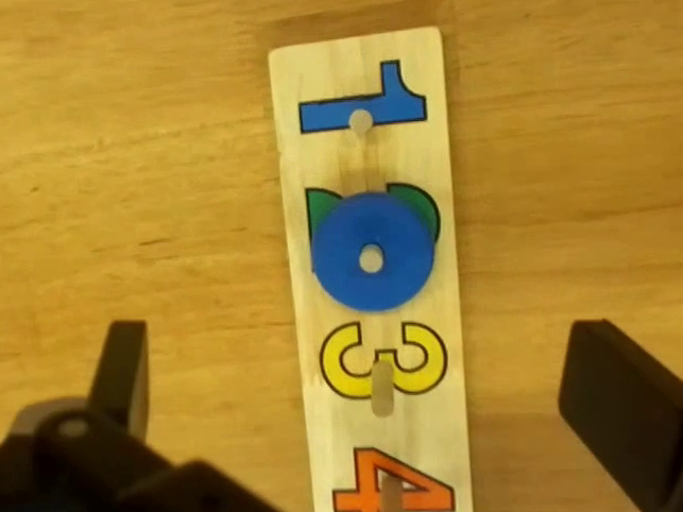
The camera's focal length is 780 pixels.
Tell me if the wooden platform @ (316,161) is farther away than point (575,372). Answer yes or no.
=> Yes.
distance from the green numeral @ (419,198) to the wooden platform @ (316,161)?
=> Roughly 36 millimetres in a straight line.
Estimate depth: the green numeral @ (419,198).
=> 262 millimetres, roughly.
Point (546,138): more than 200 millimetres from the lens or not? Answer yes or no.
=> Yes.
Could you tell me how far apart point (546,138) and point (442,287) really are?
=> They're about 58 millimetres apart.
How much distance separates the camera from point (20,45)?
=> 265 millimetres, roughly.
